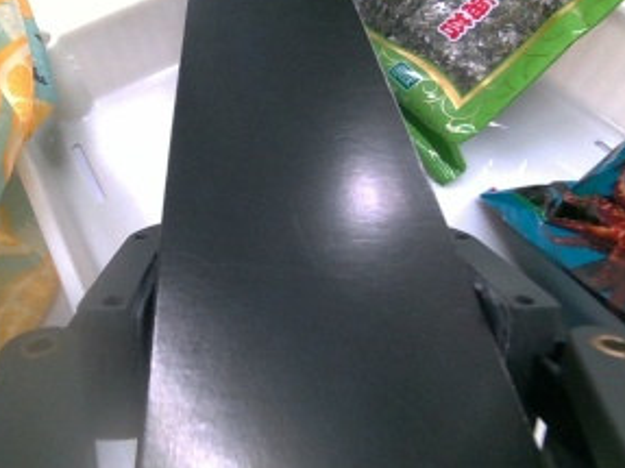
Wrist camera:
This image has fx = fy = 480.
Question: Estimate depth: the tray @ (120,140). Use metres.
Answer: It's about 0.191m away.

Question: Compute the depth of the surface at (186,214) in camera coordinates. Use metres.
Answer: Roughly 0.079m.

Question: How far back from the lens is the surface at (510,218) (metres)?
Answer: Looks like 0.160m.

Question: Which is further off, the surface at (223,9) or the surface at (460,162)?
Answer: The surface at (460,162) is further away.

